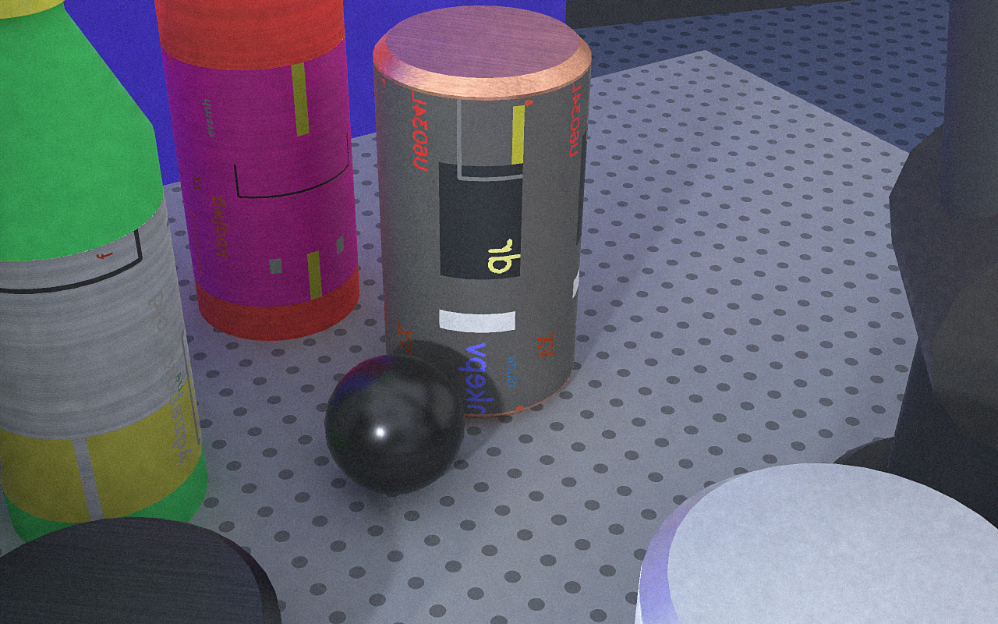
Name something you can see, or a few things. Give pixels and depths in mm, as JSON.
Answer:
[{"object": "ball", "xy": [394, 424], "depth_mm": 357}]

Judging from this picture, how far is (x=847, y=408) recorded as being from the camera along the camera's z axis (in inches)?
16.66

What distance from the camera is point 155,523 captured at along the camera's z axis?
322 mm

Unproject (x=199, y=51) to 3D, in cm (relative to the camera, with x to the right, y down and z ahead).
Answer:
(-9.5, -8.2, 39.2)

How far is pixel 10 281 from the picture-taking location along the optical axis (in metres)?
0.30

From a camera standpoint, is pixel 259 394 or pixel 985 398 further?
pixel 259 394

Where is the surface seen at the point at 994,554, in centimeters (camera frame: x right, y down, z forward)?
(7.8, 3.8, 19.5)

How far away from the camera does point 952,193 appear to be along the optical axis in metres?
0.27

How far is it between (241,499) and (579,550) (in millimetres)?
105

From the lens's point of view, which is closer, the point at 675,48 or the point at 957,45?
the point at 957,45

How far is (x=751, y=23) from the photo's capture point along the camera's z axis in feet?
9.02

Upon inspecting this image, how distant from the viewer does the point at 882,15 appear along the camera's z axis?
2.80 m

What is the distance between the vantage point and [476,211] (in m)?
0.37

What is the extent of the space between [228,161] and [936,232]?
234 millimetres

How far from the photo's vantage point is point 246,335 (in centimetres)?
45.1

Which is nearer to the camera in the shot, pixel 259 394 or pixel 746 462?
pixel 746 462

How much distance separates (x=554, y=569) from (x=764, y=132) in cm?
31.4

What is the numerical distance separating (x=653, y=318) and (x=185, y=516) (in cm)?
18.9
